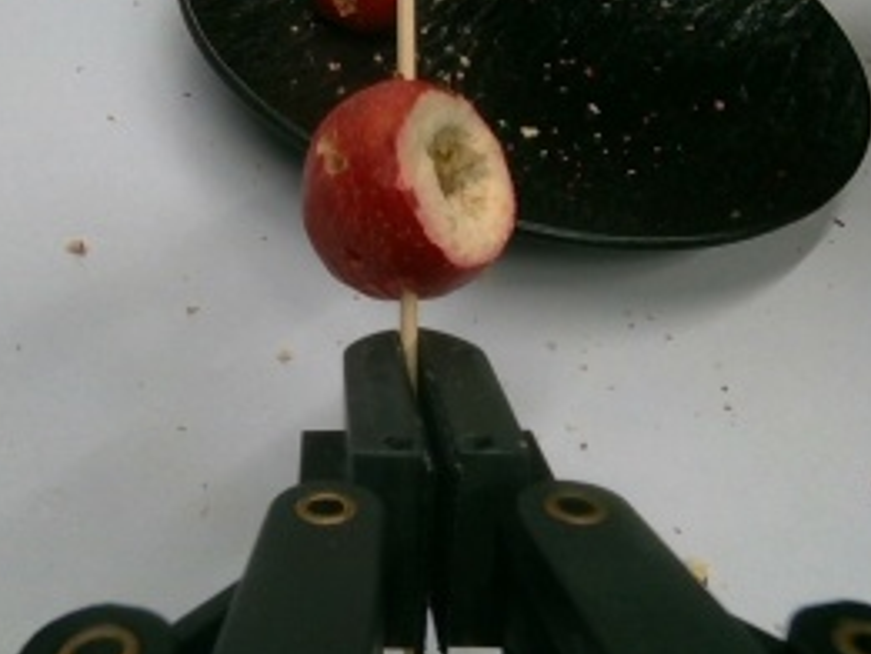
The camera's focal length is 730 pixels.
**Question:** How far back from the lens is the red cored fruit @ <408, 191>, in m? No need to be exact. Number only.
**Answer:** 0.08

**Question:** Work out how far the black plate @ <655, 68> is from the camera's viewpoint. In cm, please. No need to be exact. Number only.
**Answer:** 23

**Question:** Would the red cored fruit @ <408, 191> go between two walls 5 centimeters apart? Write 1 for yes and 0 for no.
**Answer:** 1

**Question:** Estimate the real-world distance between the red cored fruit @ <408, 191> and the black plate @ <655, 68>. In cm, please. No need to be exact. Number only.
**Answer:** 19

